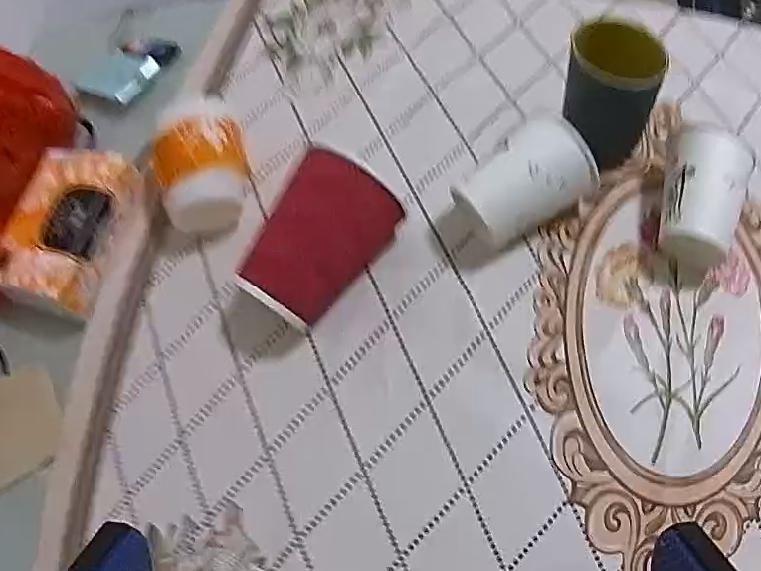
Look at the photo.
How long is the red cup seen at (335, 217), measured along its longest visible side?
1: 2.5cm
2: 6.8cm
3: 4.1cm
4: 11.4cm

4

Work out how far the white paper cup seen at (545, 167) is from the camera's viewpoint.
1: 22.7cm
2: 12.7cm
3: 40.6cm

3

Width across the white paper cup seen at (545, 167), please.
1: 6.0cm
2: 17.2cm
3: 10.1cm
4: 29.1cm

1

To grasp the red cup seen at (335, 217), what opening width is needed?
1: 7.7cm
2: 3.7cm

1

